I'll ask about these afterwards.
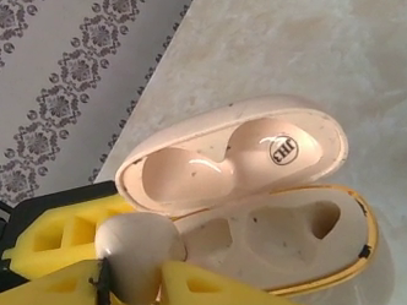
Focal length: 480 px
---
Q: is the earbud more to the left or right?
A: left
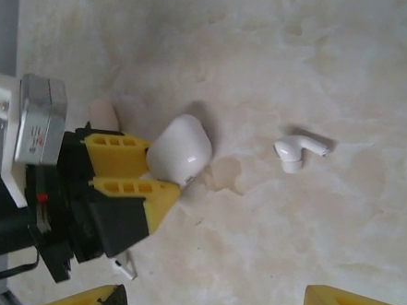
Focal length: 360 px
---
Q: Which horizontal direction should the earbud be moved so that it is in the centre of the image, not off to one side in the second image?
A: left
